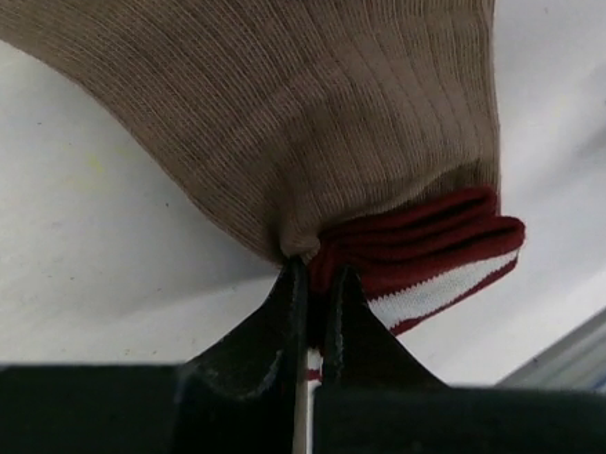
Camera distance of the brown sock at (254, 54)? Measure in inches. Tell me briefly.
The brown sock at (254, 54) sits 4.1 in from the camera.

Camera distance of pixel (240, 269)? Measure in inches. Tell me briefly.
Pixel (240, 269) sits 5.8 in from the camera.

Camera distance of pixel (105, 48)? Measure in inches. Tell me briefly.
Pixel (105, 48) sits 3.7 in from the camera.

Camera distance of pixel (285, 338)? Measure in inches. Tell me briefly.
Pixel (285, 338) sits 3.6 in from the camera.

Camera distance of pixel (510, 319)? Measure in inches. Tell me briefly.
Pixel (510, 319) sits 9.0 in from the camera.

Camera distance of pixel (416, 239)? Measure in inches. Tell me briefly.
Pixel (416, 239) sits 5.7 in from the camera.

